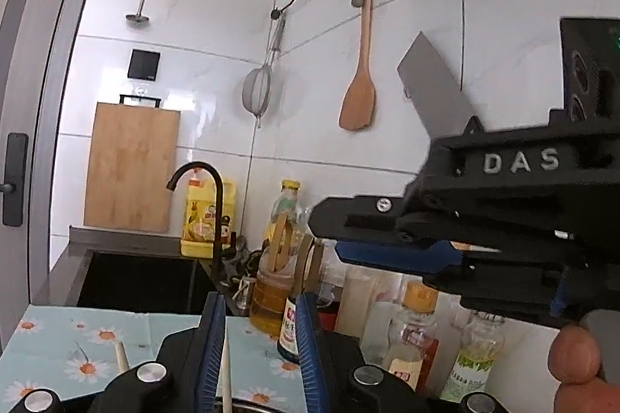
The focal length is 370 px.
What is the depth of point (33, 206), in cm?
97.7
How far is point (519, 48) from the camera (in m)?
0.321
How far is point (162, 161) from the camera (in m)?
1.065
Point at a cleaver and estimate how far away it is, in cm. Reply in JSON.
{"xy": [436, 95], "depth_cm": 43.9}
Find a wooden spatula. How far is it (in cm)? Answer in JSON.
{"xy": [356, 117], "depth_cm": 62.0}
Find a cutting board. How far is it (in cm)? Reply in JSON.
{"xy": [134, 141], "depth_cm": 102.4}
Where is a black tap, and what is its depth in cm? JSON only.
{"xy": [191, 166], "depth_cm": 91.7}
